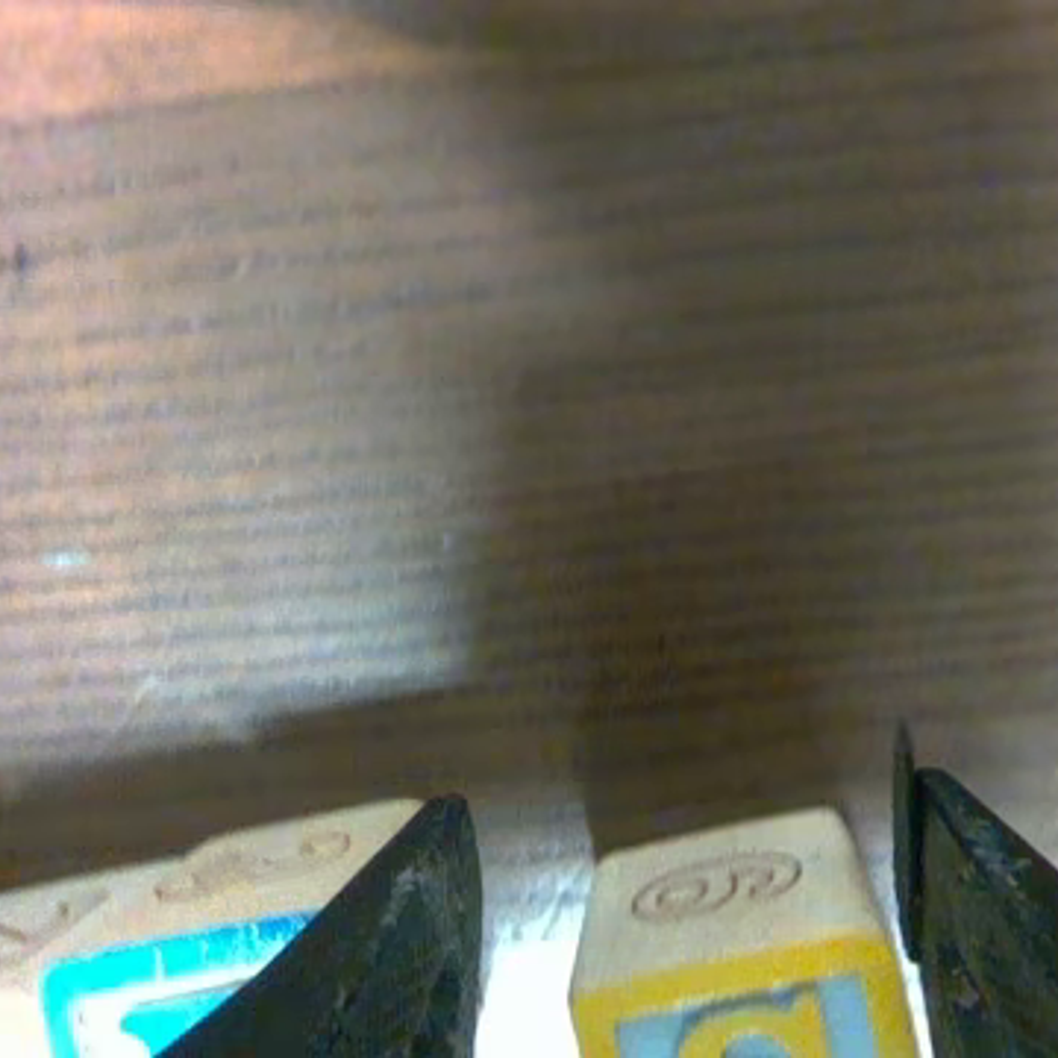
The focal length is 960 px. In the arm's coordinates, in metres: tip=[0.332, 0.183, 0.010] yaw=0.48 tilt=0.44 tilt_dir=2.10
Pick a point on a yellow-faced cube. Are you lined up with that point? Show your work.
Yellow-faced cube: pixel (733, 956)
Spot straight below the gripper: (667, 873)
Offset right in the picture ≈ 0.006 m
Offset up in the picture ≈ -0.002 m
Picture right, in the arm's axes = (cos(yaw), sin(yaw)) = (cos(0.48), sin(0.48)) = (0.887, 0.462)
Picture up, in the arm's axes = (-sin(yaw), cos(yaw)) = (-0.462, 0.887)
Move = offset right × picture right + offset up × picture up = 0.006 × (0.887, 0.462) + (-0.002) × (-0.462, 0.887) = (0.006, 0.001) m
New position = tip + move = (0.332, 0.183) + (0.006, 0.001) = (0.338, 0.184) m
Distance to move = √(0.006² + 0.001²) = 0.006 m
Lined up (within 0.02 m)? 0.006 < 0.02, so yes
